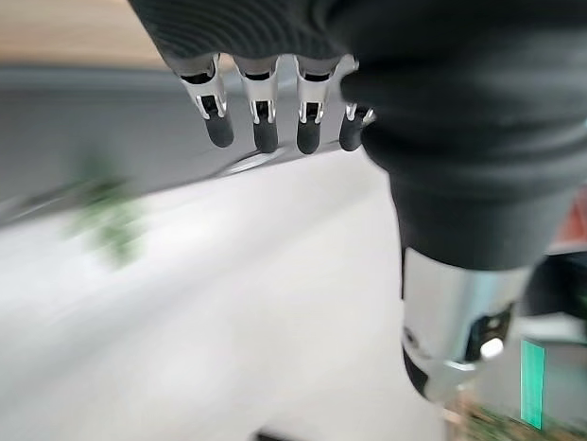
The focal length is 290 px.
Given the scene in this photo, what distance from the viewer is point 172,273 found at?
73.9 cm

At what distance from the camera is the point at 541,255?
0.07m

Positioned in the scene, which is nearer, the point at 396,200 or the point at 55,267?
the point at 396,200

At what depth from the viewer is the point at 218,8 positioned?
2.48 inches

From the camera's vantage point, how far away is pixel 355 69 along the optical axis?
60 mm

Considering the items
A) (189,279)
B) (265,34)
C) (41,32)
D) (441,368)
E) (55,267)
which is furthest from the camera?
(189,279)

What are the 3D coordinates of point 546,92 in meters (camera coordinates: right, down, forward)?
(0.037, -0.019, 0.044)

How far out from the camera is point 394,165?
0.06m

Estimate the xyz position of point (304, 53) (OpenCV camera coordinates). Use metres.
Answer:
(0.003, -0.036, 0.067)

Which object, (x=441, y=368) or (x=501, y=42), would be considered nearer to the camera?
(x=501, y=42)

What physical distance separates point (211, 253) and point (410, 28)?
2.794ft

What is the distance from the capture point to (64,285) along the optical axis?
1.855 ft

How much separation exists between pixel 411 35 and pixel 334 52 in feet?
0.07

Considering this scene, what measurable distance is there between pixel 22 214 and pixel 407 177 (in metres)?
0.71

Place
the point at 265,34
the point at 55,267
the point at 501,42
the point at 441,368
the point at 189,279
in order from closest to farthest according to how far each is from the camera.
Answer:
the point at 501,42 → the point at 265,34 → the point at 441,368 → the point at 55,267 → the point at 189,279

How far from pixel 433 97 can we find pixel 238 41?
0.150 feet

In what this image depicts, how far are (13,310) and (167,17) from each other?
0.65 m

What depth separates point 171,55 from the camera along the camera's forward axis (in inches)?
3.27

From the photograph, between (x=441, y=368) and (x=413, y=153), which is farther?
(x=441, y=368)

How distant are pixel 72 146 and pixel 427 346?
52.0 centimetres

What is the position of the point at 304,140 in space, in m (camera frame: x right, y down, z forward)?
(0.007, -0.046, 0.175)

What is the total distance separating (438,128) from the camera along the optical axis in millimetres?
53

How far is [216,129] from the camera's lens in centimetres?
16.3
